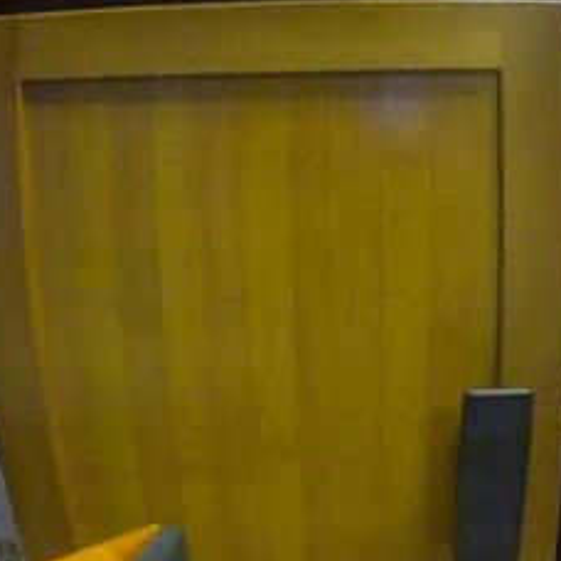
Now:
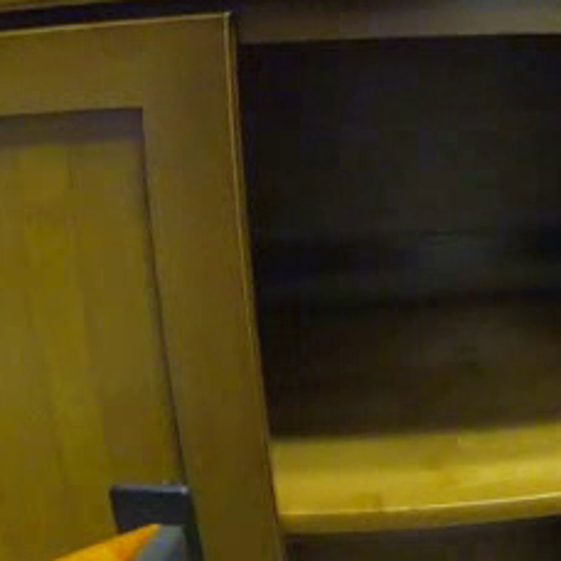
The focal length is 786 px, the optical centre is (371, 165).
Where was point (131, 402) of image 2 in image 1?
[462, 335]
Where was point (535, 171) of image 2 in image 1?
out of view
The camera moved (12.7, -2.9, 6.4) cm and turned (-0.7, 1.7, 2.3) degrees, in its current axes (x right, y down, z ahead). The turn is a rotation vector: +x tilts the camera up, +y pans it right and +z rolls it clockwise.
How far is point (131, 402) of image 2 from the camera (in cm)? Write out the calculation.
Match in image 1: (462, 335)
Lens distortion: too large to triangulate
Depth ≈ 28.7 cm
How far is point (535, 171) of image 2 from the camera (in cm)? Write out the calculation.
Match in image 1: out of view, so can't triangulate
Depth ≈ 66.3 cm
